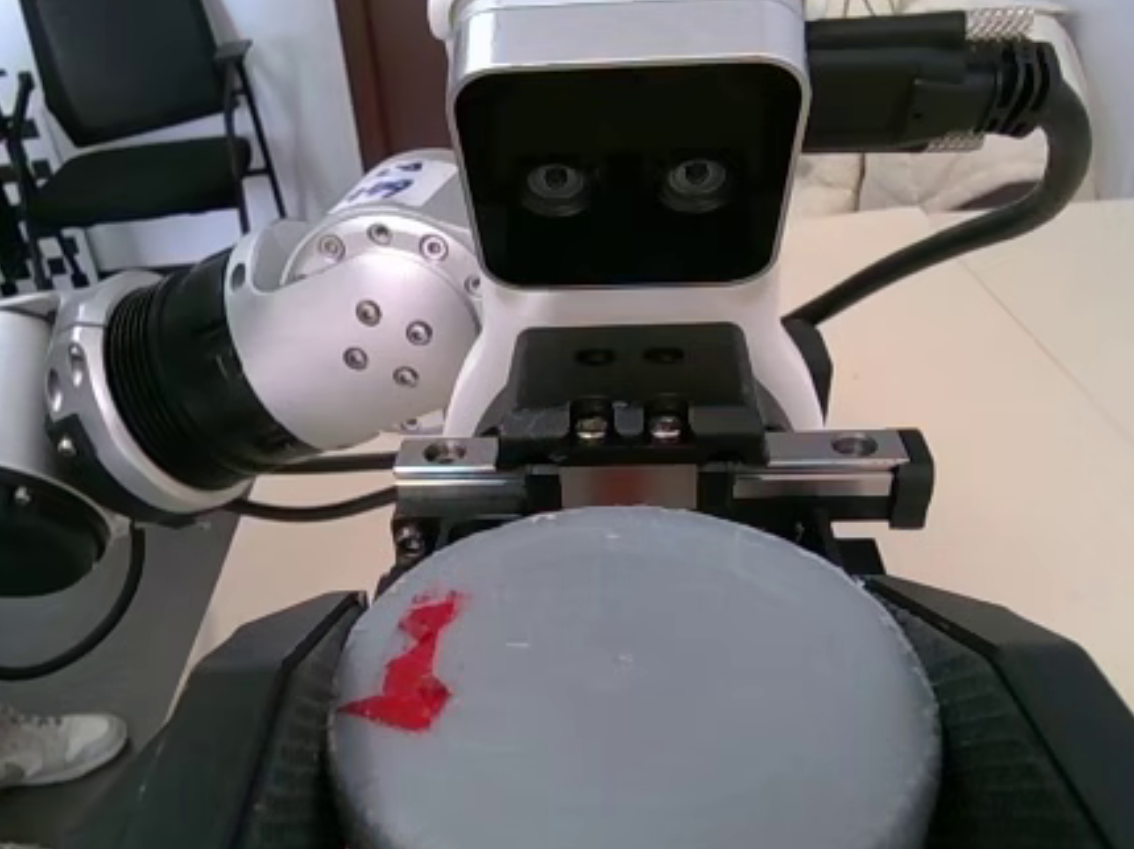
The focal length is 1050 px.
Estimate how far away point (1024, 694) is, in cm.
7.2
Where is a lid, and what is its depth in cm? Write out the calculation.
Pixel: (628, 739)
Opposite edges: (333, 760), (937, 760)
Apparent span = 937 - 333 = 604 px
Real span ≈ 4.4 cm
Depth = focal length · real span / apparent span = 1050 · 4.4 / 604 = 7.6 cm
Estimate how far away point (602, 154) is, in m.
0.12
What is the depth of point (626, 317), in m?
0.15
